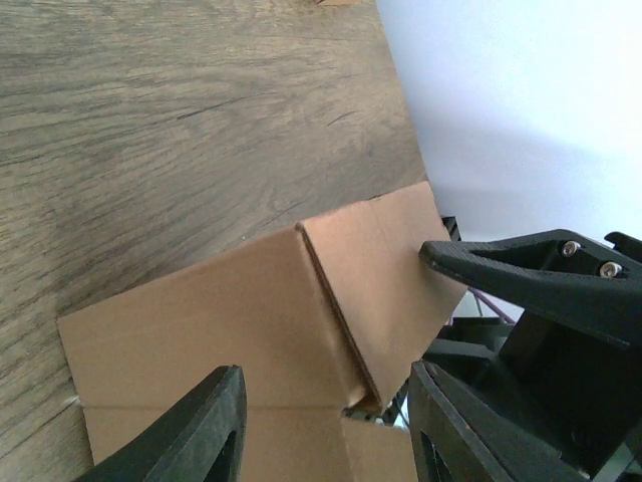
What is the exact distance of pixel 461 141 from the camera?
65.2 cm

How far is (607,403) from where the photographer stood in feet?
0.446

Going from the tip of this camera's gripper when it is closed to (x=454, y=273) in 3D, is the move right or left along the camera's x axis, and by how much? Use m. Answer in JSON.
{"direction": "right", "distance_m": 0.043}

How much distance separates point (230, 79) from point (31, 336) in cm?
23.6

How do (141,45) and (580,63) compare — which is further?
(580,63)

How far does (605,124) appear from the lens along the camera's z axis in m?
0.545

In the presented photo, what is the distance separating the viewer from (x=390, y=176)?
54.5cm

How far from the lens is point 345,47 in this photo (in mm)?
486

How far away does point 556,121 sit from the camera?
57.2cm

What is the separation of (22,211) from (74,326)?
0.218ft

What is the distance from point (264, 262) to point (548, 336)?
128mm

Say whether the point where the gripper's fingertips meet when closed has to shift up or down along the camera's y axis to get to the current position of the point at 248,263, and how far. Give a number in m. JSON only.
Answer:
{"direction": "up", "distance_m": 0.029}

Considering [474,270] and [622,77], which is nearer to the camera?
[474,270]

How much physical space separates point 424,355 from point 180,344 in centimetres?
9.6

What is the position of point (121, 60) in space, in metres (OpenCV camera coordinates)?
(-0.132, -0.120, 0.253)

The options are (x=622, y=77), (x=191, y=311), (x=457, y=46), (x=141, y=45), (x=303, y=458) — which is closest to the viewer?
(x=303, y=458)

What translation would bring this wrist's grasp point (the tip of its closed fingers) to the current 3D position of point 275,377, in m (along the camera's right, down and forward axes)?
(-0.015, 0.005, 0.021)

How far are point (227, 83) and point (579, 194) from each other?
55.2 centimetres

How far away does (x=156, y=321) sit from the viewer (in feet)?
0.491

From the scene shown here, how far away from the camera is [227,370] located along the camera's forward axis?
0.087 meters

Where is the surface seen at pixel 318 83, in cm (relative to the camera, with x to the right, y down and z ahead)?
(-0.7, -17.6, 43.1)

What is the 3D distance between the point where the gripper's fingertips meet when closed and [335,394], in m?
0.012

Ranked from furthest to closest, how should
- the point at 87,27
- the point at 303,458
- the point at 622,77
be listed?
the point at 622,77
the point at 87,27
the point at 303,458

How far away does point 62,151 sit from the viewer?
22.0 cm

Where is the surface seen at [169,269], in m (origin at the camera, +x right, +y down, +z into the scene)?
(-0.105, 0.017, 0.264)

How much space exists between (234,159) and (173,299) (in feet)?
0.662
